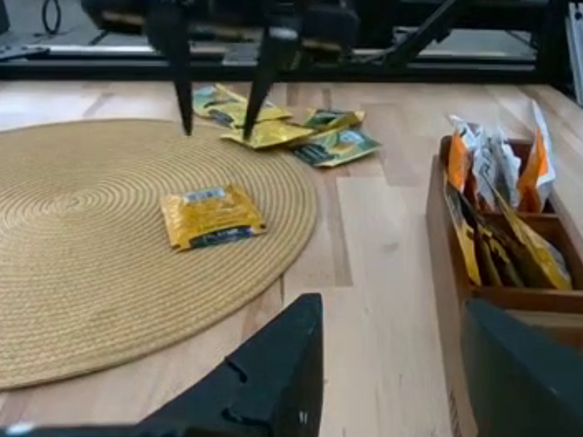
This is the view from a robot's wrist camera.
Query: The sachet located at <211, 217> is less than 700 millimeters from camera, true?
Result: yes
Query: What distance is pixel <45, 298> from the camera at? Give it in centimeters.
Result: 27.8 centimeters
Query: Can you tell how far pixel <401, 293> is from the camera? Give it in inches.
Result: 10.7 inches
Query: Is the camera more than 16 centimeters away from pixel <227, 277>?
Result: yes
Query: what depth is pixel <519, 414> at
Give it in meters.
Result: 0.076 meters
